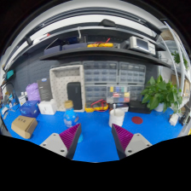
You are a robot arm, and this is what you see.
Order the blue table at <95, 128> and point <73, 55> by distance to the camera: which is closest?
the blue table at <95, 128>

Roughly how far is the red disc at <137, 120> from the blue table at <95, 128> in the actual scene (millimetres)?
298 millimetres

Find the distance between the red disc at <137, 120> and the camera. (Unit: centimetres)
44.7 centimetres

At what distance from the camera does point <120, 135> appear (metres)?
0.097 metres

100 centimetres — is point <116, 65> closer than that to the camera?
yes

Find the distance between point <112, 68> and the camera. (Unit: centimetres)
55.2 centimetres

